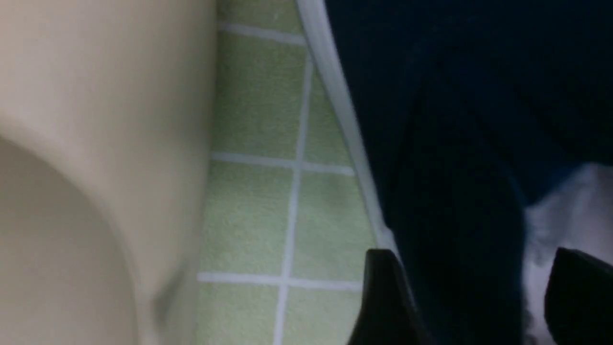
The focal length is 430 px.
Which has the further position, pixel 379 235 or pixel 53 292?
pixel 379 235

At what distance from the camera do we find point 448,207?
0.134 m

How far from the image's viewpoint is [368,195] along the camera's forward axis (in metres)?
0.145

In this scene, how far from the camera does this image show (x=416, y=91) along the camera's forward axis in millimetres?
133

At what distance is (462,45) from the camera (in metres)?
0.132

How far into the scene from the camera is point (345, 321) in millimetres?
151

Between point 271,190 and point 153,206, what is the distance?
0.052m

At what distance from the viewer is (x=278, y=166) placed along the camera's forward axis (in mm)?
140

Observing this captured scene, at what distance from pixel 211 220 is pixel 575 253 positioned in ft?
0.339

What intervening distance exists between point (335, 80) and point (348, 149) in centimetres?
2.3

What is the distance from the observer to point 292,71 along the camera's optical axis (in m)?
0.138

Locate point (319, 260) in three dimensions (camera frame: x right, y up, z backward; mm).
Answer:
(4, -28, -147)

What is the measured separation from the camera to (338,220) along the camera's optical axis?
14.7cm

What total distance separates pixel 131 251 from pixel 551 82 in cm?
12.8

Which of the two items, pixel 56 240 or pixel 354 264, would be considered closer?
pixel 56 240

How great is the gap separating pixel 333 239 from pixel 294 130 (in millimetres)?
40

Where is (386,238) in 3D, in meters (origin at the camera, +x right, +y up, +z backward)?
(0.026, -0.020, -0.142)

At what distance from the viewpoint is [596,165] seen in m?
0.137

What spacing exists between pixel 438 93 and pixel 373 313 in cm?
7.5

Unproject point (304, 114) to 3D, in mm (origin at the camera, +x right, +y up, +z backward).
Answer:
(-1, 21, -140)
